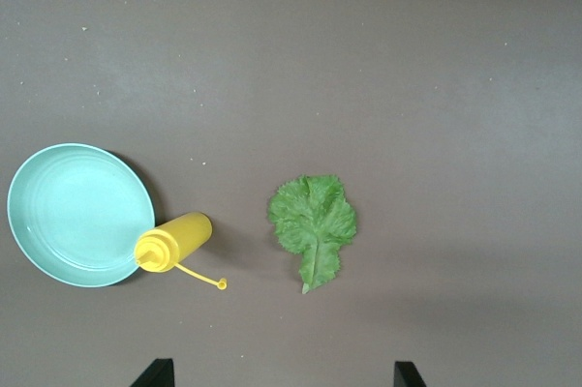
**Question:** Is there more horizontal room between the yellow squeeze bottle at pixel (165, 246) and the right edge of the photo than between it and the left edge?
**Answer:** yes

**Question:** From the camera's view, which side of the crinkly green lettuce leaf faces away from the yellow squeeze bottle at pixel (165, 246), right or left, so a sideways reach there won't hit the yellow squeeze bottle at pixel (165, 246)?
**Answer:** right

